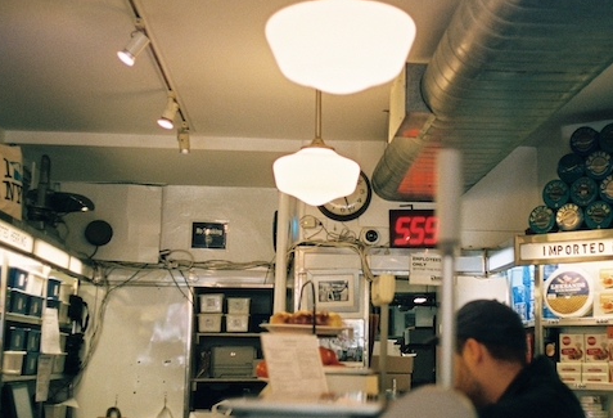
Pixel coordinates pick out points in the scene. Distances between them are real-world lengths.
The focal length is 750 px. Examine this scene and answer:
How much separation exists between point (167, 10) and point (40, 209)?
2.87m

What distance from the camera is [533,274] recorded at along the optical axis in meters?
5.59

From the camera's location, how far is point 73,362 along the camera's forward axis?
743 cm

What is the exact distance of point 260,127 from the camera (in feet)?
21.6

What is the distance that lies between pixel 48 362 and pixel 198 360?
5.11 ft

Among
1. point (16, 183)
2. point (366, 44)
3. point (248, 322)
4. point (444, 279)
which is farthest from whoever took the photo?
point (248, 322)

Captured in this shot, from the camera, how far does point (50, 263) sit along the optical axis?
6561 mm

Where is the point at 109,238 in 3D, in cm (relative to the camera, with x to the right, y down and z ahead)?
(-201, 31, 783)

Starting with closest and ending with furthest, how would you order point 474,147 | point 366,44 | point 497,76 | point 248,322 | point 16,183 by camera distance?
point 366,44
point 497,76
point 474,147
point 16,183
point 248,322

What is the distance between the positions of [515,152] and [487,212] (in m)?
0.62

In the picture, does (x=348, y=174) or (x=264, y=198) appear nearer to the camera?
(x=348, y=174)

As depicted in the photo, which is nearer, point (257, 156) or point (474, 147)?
point (474, 147)

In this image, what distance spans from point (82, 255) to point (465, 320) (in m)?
5.82

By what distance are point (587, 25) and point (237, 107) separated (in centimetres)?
340

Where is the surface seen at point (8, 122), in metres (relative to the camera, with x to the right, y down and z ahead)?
(-2.58, -0.75, 6.72)

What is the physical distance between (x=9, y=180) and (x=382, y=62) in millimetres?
4289

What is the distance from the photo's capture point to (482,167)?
564 centimetres

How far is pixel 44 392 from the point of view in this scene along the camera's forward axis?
6.71 metres

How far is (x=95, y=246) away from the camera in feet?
25.7

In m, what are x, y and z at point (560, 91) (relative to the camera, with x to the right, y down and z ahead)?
(1.40, -0.65, 4.03)

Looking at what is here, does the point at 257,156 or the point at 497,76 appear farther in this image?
the point at 257,156

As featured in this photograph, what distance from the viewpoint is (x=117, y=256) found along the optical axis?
7.84 metres

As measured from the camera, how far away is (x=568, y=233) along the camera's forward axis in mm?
5399
